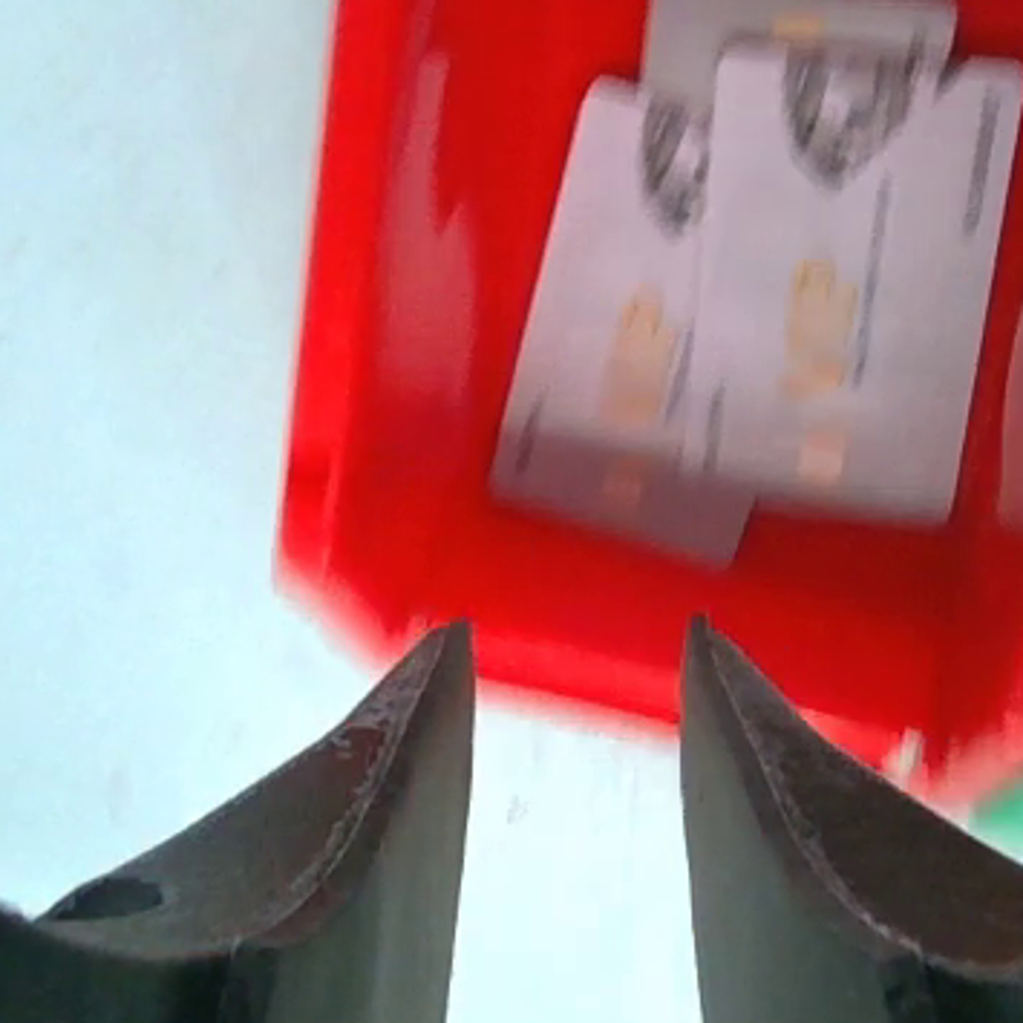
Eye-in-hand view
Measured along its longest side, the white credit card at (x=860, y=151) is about 86 millimeters.
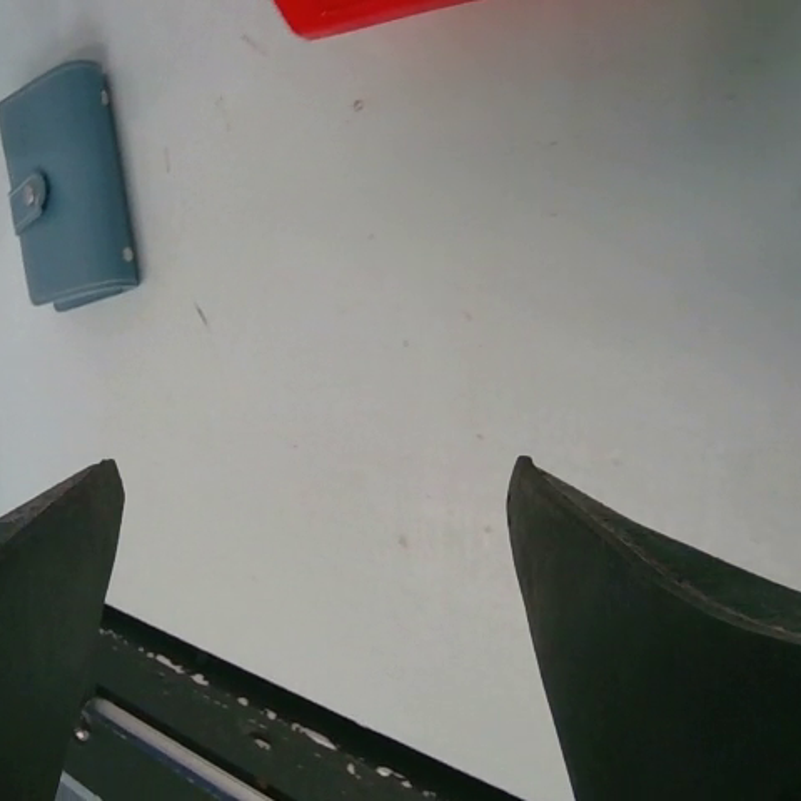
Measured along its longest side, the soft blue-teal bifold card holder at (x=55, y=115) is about 108 millimeters.
